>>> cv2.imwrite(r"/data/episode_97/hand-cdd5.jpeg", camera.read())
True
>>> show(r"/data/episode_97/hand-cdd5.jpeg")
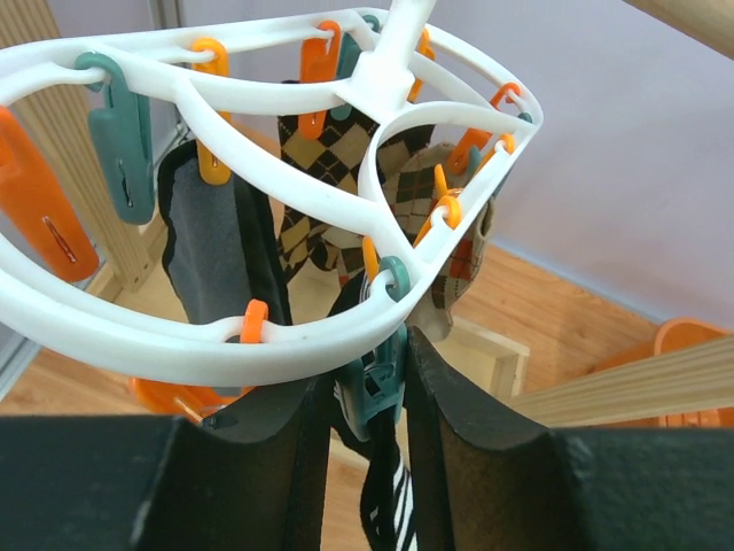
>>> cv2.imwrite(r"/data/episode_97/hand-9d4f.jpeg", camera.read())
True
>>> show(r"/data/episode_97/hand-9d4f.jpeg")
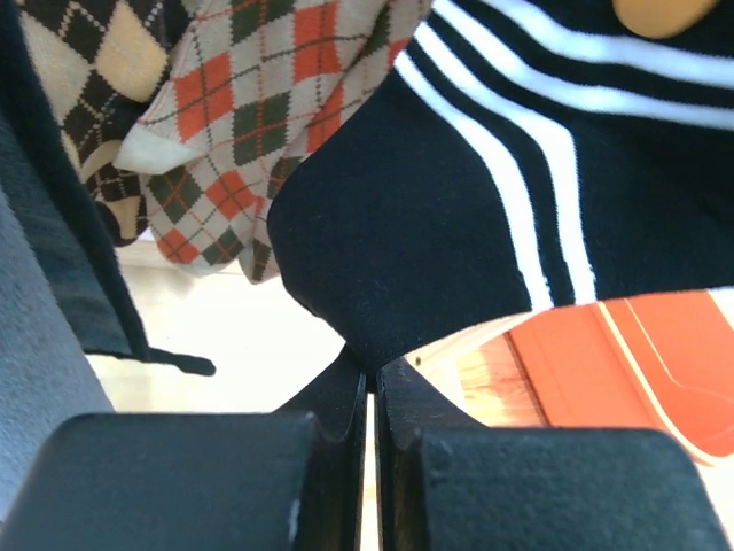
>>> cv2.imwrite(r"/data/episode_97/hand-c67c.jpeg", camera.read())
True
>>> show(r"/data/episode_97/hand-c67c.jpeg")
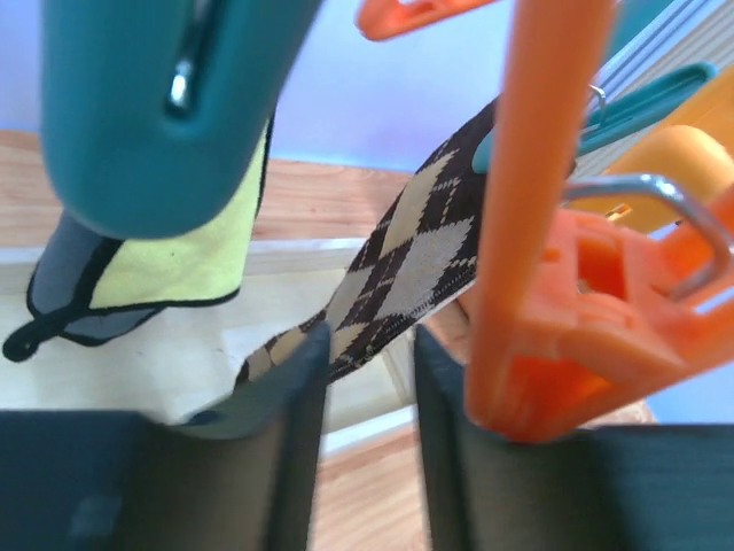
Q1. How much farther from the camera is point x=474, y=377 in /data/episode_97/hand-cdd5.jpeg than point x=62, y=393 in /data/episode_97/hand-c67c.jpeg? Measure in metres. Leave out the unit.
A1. 0.301

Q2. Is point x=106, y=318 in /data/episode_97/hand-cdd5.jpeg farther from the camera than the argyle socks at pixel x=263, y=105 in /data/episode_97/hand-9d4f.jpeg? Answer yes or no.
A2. No.

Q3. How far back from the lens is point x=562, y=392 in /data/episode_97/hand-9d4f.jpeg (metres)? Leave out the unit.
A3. 0.543

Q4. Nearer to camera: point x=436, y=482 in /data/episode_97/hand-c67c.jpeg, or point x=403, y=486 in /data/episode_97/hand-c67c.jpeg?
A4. point x=436, y=482 in /data/episode_97/hand-c67c.jpeg

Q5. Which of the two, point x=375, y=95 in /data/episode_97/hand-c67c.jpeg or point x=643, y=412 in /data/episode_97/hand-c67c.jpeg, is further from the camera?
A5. point x=643, y=412 in /data/episode_97/hand-c67c.jpeg

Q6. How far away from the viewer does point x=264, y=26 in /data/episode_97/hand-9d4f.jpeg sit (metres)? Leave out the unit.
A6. 0.217

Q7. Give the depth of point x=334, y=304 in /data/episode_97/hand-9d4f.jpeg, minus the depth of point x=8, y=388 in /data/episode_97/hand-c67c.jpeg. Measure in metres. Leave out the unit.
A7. -0.235

